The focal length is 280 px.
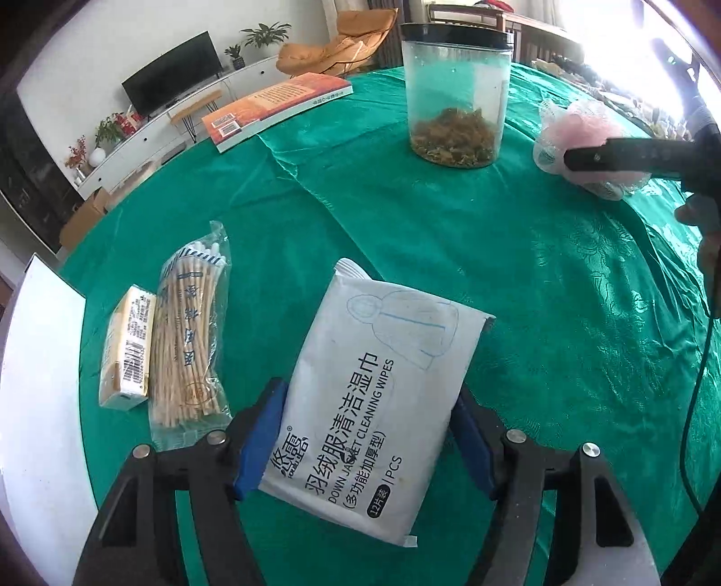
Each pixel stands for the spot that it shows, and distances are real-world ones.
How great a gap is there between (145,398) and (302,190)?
0.19m

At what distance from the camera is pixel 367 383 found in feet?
0.34

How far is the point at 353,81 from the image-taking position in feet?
1.14

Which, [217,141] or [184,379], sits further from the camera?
[217,141]

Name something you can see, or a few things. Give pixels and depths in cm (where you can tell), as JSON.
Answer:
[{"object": "orange book", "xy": [275, 108], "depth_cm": 28.0}, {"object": "green tablecloth", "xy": [518, 271], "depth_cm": 14.4}, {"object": "clear jar", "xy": [455, 99]}, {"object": "white board", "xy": [36, 406]}, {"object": "pouf", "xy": [581, 126]}, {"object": "small box", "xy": [129, 347], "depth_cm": 12.1}]

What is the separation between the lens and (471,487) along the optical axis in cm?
9.9

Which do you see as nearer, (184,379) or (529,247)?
(184,379)

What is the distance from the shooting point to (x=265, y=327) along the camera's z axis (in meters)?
0.15

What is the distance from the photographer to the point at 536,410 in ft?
0.35

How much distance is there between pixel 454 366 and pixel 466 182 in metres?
0.15

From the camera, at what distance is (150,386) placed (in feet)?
0.41

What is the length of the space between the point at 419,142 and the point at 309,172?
0.10 m

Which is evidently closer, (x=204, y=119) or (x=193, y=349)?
(x=193, y=349)

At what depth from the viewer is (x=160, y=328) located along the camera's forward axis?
13.8 centimetres

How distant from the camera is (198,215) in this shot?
220 millimetres

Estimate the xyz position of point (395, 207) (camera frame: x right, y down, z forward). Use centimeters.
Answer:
(2.1, -7.0, 18.0)

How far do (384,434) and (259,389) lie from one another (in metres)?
0.07

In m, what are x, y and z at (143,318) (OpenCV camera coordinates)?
(-0.144, 0.005, 0.139)
